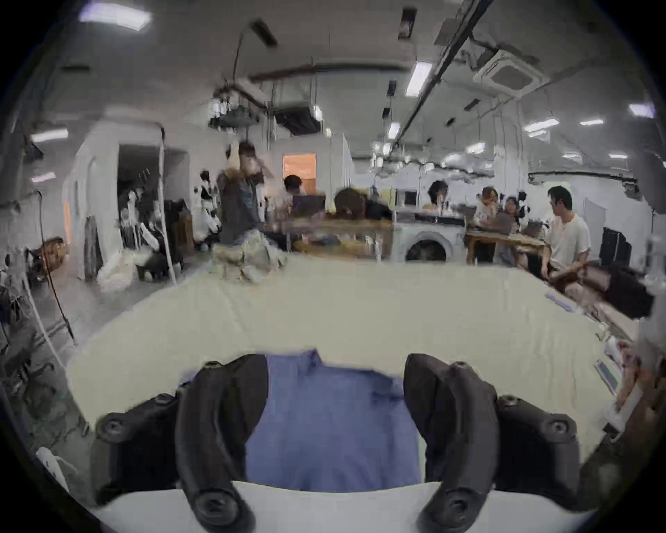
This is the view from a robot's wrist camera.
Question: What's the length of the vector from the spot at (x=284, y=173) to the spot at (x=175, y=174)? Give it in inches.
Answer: 131.7 in

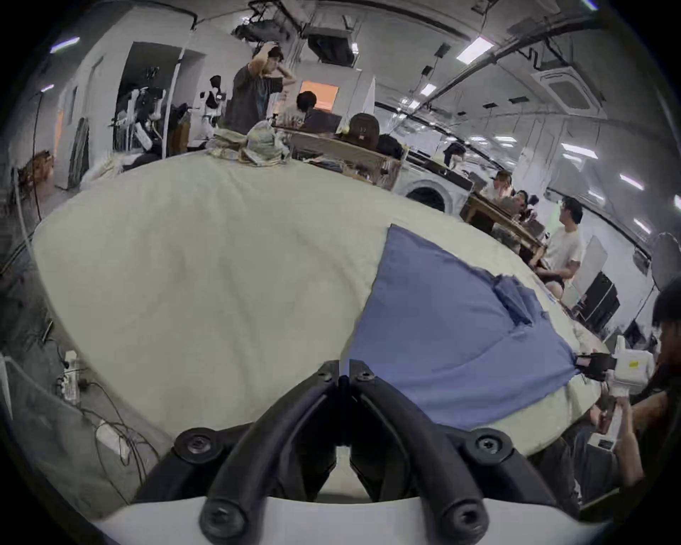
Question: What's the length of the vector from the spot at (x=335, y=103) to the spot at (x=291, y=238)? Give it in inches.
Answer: 249.3 in

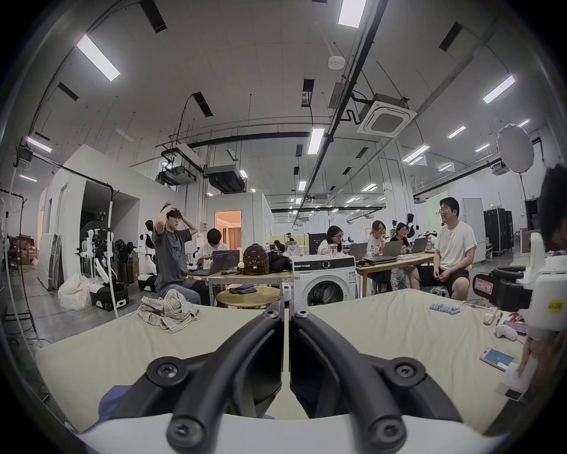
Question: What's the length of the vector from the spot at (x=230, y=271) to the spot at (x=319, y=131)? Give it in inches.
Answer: 132.7 in

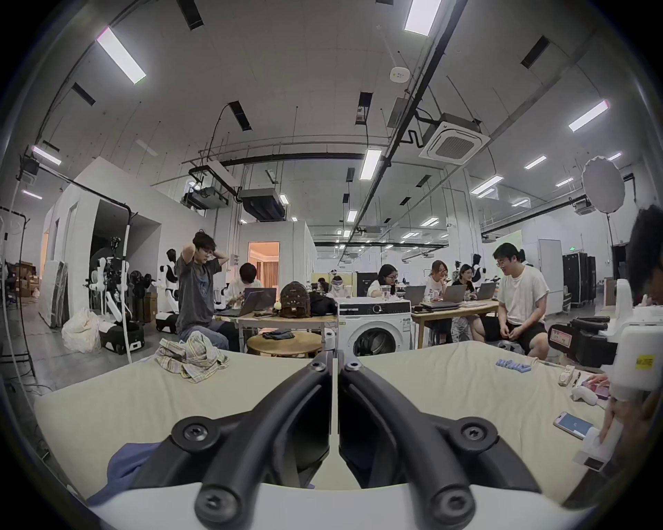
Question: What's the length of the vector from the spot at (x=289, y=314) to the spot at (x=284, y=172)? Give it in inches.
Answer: 263.3 in

